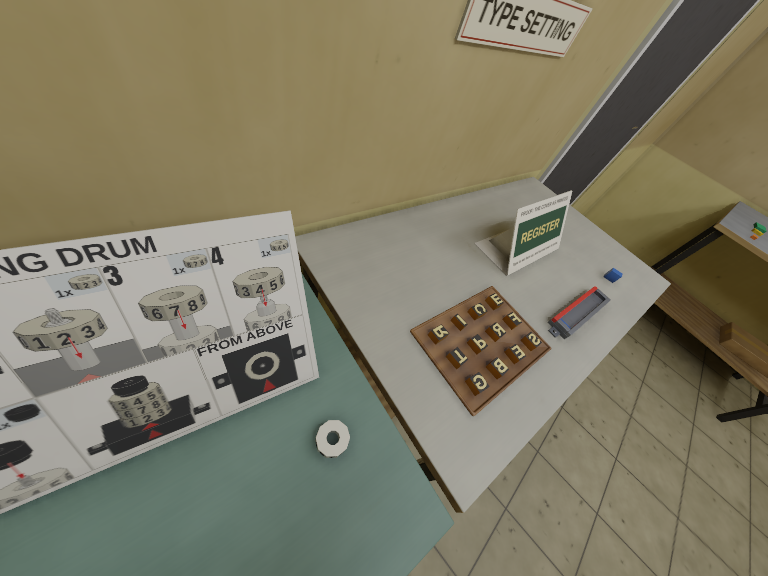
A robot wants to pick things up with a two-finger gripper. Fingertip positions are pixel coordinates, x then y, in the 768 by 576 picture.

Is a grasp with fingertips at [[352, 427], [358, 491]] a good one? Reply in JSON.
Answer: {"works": false, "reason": "slips"}

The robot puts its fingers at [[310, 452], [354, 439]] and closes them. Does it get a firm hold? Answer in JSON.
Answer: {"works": true}

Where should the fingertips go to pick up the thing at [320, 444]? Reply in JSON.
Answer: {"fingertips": [[313, 427], [351, 452]]}

